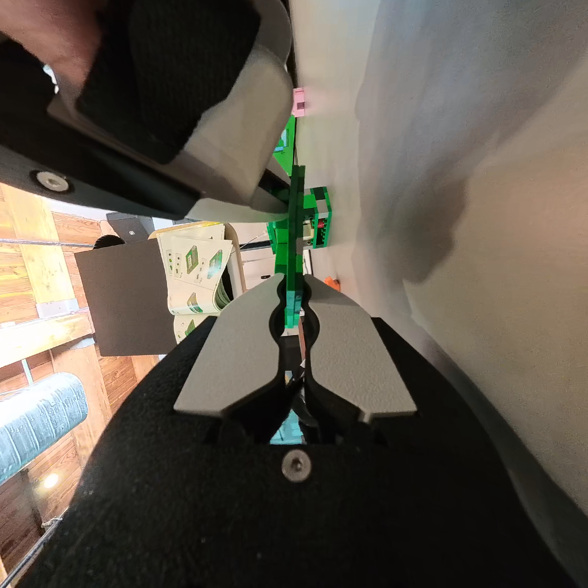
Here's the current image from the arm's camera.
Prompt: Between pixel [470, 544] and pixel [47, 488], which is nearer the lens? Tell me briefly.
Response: Pretty sure it's pixel [470, 544].

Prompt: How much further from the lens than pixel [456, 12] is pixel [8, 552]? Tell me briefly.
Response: It's 206.6 cm deeper.

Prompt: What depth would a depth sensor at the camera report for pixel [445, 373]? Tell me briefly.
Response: 8.9 cm or so.

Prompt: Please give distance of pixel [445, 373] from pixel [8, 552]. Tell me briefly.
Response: I'd say 391.3 cm.

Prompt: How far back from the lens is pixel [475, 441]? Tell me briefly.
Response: About 5.7 cm.

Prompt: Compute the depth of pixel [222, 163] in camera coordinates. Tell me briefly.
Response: It's 8.6 cm away.

